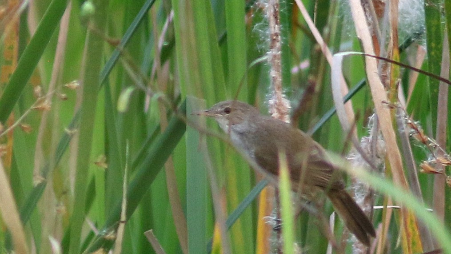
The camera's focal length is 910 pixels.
**Depth reading at the small brown bird @ x=296, y=154?**
About 0.630 metres

**Find the depth of the point at x=116, y=167.**
About 0.566 metres

**Work out how far the point at x=178, y=221 is from the camera's viewpoint.**
About 0.625 metres

**Report the depth value at the point at x=157, y=200.**
About 0.653 metres

**Depth of the point at x=149, y=205 from the viewer?**
About 0.644 metres

**Based on this photo, what's the distance between the point at x=116, y=167 and the small brown bird @ x=296, y=154?**
About 0.132 metres

